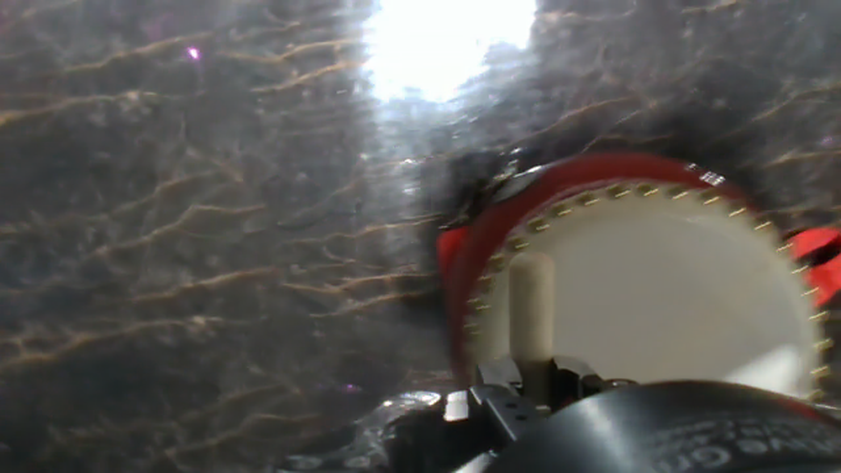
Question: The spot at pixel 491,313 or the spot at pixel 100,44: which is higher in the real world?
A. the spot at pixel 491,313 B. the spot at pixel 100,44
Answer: A. the spot at pixel 491,313

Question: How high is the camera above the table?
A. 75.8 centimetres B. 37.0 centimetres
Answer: B. 37.0 centimetres

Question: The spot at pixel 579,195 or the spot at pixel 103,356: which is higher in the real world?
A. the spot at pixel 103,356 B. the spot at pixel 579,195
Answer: B. the spot at pixel 579,195

